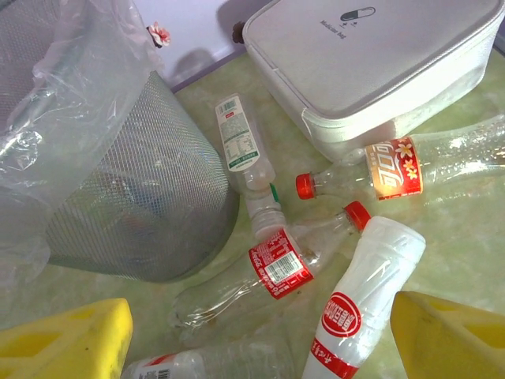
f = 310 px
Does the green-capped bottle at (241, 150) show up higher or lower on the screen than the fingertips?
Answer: Higher
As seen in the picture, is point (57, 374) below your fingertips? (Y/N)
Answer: Y
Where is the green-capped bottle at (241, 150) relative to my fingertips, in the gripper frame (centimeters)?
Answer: Left 1.9 cm, down 4.4 cm, forward 30.1 cm
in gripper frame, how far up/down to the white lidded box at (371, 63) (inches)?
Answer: Up 2.3 in
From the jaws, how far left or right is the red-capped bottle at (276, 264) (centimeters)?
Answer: Right 2.0 cm
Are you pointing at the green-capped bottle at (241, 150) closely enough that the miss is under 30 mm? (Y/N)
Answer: N
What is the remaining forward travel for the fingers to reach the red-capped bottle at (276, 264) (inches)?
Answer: 7.0 in
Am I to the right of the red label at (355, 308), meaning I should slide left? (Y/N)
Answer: N
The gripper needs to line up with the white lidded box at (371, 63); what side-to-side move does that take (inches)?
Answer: Right 4.8 in
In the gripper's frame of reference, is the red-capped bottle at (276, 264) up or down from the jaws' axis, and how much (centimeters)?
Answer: Down 12.4 cm
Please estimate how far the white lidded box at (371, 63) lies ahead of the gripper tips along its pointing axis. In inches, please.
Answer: 11.2 in
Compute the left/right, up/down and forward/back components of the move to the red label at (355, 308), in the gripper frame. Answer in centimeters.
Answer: Right 8.6 cm, down 13.2 cm, forward 12.9 cm
